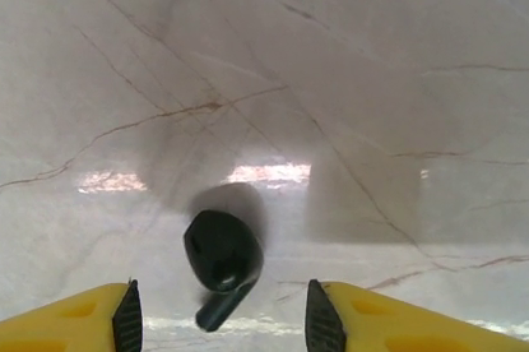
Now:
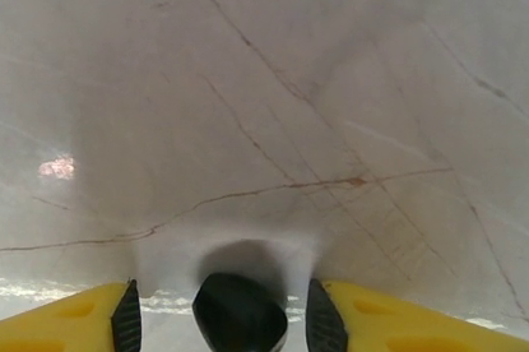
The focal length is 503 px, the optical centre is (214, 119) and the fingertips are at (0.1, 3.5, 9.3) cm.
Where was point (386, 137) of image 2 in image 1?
[227, 63]
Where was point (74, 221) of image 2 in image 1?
[4, 164]
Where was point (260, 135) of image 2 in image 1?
[129, 73]
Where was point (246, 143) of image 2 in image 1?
[120, 81]
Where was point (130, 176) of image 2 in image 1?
[38, 119]
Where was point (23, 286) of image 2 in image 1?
out of view
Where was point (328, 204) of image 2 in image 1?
[195, 129]
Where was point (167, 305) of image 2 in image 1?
[90, 233]
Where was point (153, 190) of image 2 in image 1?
[58, 130]
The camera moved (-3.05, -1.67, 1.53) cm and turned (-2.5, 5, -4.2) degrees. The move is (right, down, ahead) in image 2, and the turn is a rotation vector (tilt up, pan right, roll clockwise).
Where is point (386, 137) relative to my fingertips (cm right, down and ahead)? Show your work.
In image 1: (227, 63)
Lens distortion: small
With the camera's turn undone = (227, 63) rotated by (2.5, -5, 4.2) degrees = (188, 40)
Parallax in x = 188 - 386 = -198 px
Pixels from centre = 188 - 214 = -26 px
Depth = (focal length · move right - pixels from centre · move ahead) / parallax = (503 · (-3.05) - (-26) · 1.53) / (-198) = (-1534.15 - (-39.78)) / (-198) = -1494.37 / (-198) = 7.5 cm
Right of the camera = (x - centre x) · depth / focal length = (386 - 214) · 7.5 / 503 = 2.6 cm
Down from the camera = (y - centre y) · depth / focal length = (137 - 119) · 7.5 / 503 = 0.3 cm
Offset = (right, down, depth) - fingertips = (2.6, 0.3, 7.5) - (0.1, 3.5, 9.3) = (2.5, -3.2, -1.8) cm
Between the fingers? no
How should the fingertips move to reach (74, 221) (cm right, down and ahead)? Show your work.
In image 1: (4, 164)
Lens distortion: small
With the camera's turn undone = (4, 164) rotated by (2.5, -5, 4.2) degrees = (-51, 126)
Parallax in x = -51 - 74 = -125 px
Pixels from centre = -51 - 214 = -265 px
Depth = (focal length · move right - pixels from centre · move ahead) / parallax = (503 · (-3.05) - (-265) · 1.53) / (-125) = (-1534.15 - (-405.45)) / (-125) = -1128.7 / (-125) = 9.0 cm
Right of the camera = (x - centre x) · depth / focal length = (74 - 214) · 9.0 / 503 = -2.5 cm
Down from the camera = (y - centre y) · depth / focal length = (221 - 119) · 9.0 / 503 = 1.8 cm
Offset = (right, down, depth) - fingertips = (-2.5, 1.8, 9.0) - (0.1, 3.5, 9.3) = (-2.6, -1.7, -0.3) cm
Between the fingers? maybe
